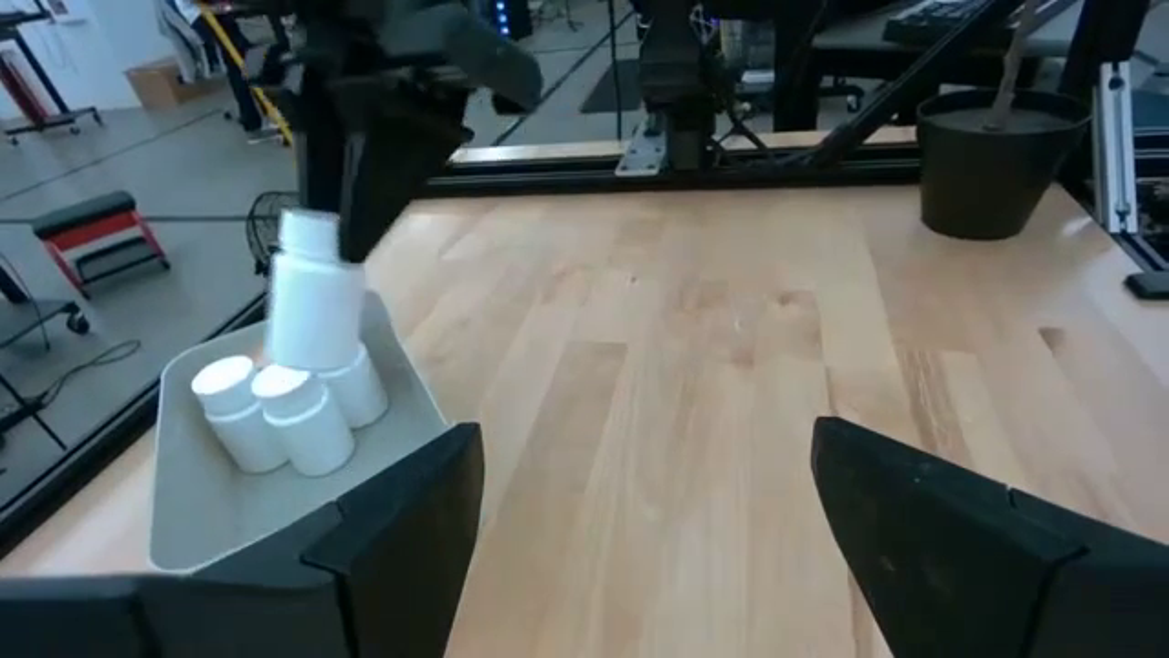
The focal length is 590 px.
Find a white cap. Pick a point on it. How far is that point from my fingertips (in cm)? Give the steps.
Where the fingertips would meet: at (644, 440), depth ≈ 11.0 cm
White cap: at (221, 390), depth ≈ 35.1 cm
Ahead = object depth - fingertip depth = 35.1 - 11.0 = 24.1 cm
Right of the fingertips ≈ -23.0 cm
Down from the fingertips ≈ 1.3 cm
Total distance = sqrt(ahead^2 + right^2 + down^2) = sqrt(24.1^2 + (-23.0)^2 + 1.3^2) = 33.3 cm
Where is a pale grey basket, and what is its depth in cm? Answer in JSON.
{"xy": [221, 509], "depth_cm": 35.4}
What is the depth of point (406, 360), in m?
0.41
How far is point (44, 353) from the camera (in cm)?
238.0
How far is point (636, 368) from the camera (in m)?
0.44
